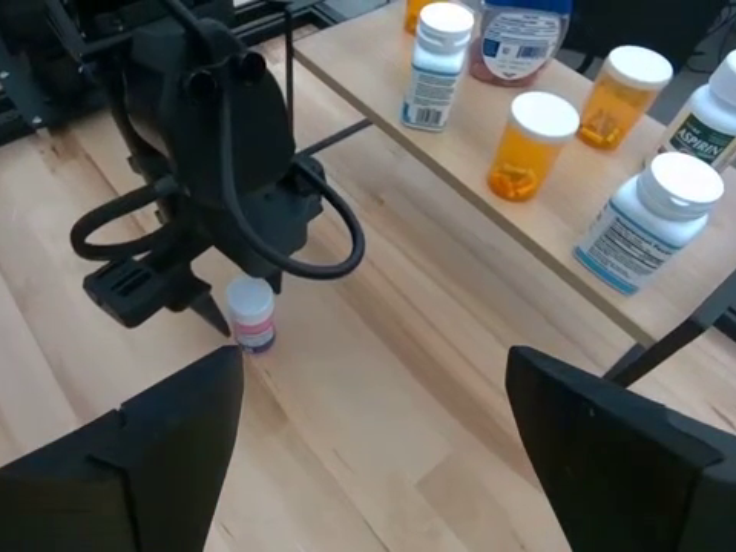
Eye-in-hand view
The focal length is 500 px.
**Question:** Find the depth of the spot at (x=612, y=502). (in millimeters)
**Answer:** approx. 76 mm

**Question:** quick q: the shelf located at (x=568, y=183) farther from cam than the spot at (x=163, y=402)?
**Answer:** yes

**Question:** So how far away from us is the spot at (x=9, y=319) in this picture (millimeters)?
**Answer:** approx. 436 mm

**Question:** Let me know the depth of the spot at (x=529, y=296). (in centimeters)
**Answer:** approx. 51.4 cm

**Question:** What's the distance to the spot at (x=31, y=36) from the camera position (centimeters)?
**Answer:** approx. 50.9 cm

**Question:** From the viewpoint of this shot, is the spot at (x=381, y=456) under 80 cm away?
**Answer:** yes

